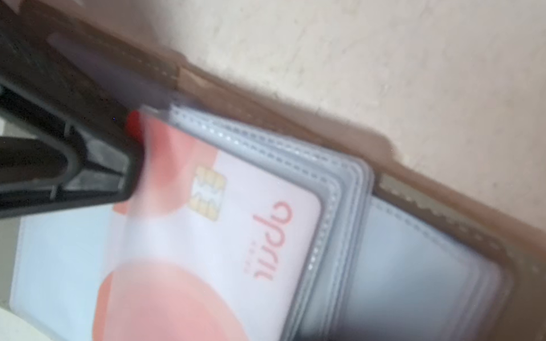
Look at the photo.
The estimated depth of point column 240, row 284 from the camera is 10 centimetres.
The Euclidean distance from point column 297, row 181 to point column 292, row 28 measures 3 centimetres.
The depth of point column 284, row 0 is 8 centimetres.
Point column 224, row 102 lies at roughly 10 centimetres from the camera.
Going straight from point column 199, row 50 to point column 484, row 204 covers 8 centimetres.
